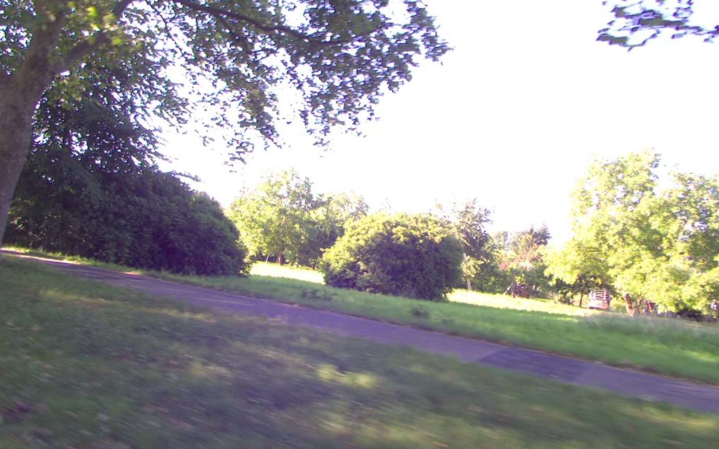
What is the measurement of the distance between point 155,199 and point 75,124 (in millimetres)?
4582

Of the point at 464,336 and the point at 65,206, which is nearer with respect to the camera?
the point at 464,336

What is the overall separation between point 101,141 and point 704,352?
85.8ft

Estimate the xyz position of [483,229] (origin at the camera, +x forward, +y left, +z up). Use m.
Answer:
(55.10, -13.03, -0.62)

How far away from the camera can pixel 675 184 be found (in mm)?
38485

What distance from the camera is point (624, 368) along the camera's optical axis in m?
8.73

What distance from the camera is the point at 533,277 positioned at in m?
55.2

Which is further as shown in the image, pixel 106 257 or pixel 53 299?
pixel 106 257

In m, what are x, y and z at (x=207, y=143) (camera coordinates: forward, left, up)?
(18.50, 5.43, 2.76)

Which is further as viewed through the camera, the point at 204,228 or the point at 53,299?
the point at 204,228

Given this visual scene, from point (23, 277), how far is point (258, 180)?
2242 inches

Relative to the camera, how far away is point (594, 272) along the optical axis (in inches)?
1928

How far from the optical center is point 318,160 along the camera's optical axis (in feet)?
58.2

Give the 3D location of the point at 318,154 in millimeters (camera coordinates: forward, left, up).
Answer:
(17646, 1386, 2250)

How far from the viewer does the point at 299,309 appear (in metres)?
11.7

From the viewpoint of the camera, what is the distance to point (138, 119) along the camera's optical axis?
28.1m

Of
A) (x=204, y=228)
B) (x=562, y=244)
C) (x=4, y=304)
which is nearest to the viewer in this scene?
(x=4, y=304)

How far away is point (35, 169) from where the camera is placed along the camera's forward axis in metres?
25.9

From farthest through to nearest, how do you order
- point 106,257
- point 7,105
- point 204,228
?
point 204,228 → point 106,257 → point 7,105

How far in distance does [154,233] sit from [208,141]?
7882 mm

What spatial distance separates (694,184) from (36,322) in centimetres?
4291

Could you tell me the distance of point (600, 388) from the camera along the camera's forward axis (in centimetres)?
644

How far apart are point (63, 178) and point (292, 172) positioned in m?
45.4
